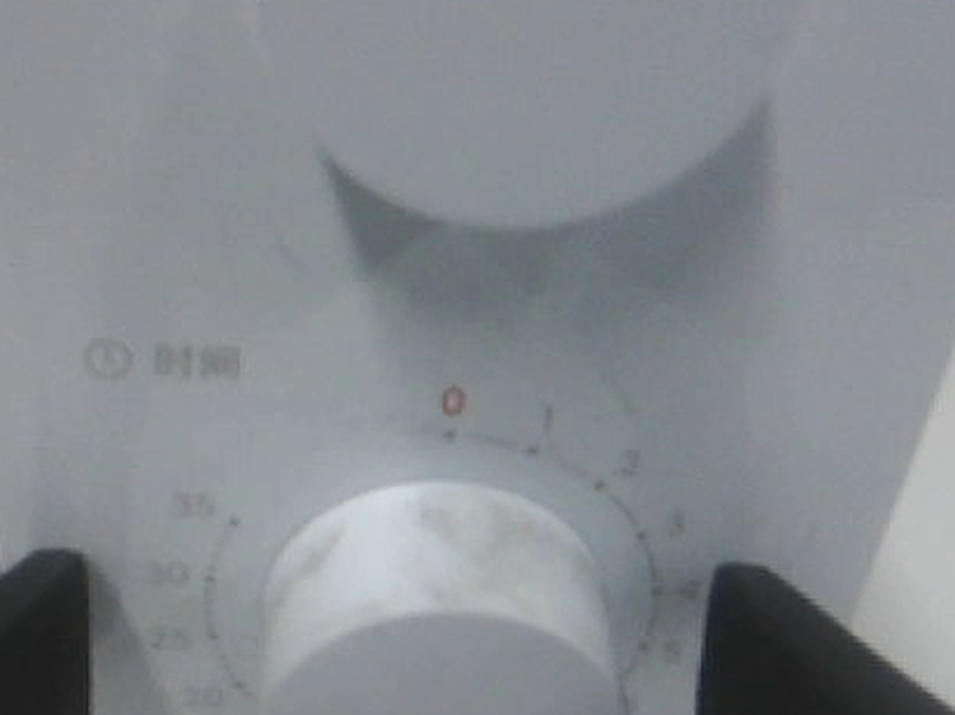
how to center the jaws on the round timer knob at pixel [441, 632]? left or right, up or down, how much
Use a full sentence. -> In the plane perpendicular to the gripper's axis, the tool must move to align with the round timer knob at pixel [441, 632] by 2 mm right and 10 mm up.
